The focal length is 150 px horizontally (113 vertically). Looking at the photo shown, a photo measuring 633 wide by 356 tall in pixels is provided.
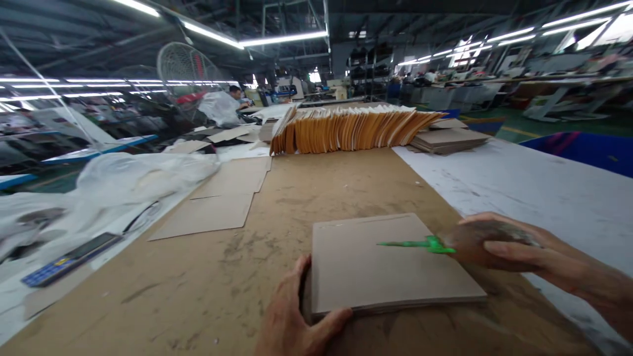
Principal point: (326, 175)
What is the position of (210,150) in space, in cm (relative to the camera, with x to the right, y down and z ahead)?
(-63.8, -18.4, 85.0)

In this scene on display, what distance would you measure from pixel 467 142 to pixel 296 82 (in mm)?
4118

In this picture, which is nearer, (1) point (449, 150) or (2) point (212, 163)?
(1) point (449, 150)

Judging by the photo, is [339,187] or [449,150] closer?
[339,187]

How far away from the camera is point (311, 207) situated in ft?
1.338

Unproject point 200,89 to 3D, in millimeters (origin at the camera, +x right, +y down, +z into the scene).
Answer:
(-1081, -989, 1332)

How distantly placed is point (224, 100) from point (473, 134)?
1.504 metres

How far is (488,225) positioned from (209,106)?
1514 mm

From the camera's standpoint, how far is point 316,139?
655mm

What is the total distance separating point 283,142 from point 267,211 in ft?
1.388

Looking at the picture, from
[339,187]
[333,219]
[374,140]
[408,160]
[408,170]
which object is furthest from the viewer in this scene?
[374,140]

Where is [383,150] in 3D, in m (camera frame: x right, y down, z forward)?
(0.253, -0.146, 0.677)

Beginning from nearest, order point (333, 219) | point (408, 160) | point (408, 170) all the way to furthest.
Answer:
point (333, 219) → point (408, 170) → point (408, 160)

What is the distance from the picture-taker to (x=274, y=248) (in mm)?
315

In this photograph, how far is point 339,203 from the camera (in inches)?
16.12

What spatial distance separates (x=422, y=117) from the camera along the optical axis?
0.591 meters

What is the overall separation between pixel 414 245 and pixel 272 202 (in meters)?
0.359

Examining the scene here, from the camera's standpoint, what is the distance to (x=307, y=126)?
2.017ft

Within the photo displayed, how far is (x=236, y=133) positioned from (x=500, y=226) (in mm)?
1260

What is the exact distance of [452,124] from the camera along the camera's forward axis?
0.748 meters

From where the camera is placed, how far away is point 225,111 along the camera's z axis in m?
1.134

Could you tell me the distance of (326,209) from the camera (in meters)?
0.396

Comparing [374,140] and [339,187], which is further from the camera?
[374,140]
